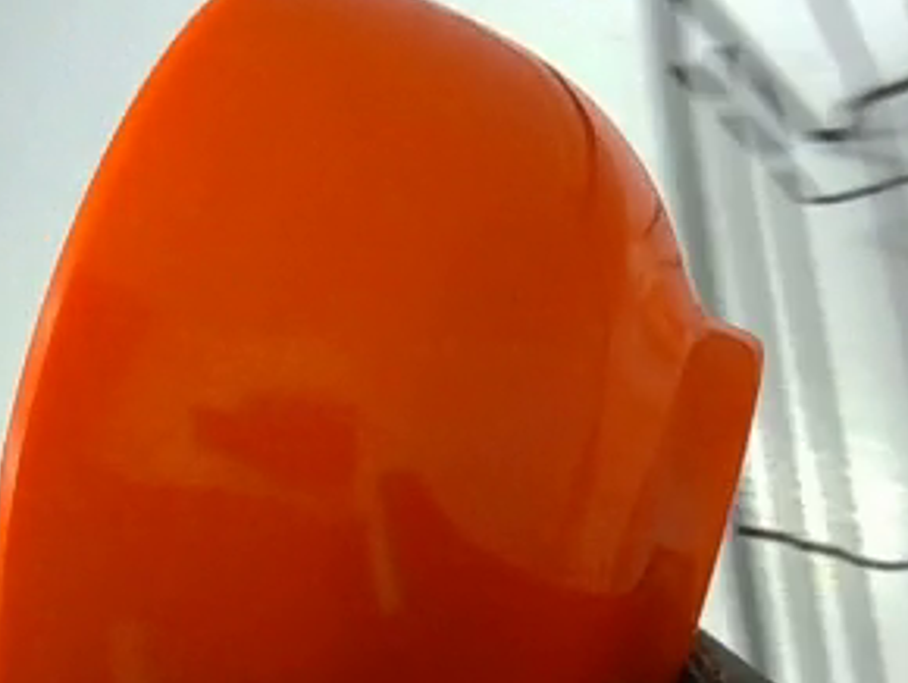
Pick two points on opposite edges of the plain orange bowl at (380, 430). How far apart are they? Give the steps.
Actual size ~ 6.8 cm
Edge pixels: (29, 362), (713, 567)
Apparent size = sqrt((713 - 29)**2 + (567 - 362)**2) = 714 px
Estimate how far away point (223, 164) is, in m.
0.10
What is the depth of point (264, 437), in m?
0.10
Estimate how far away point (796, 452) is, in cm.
45.3
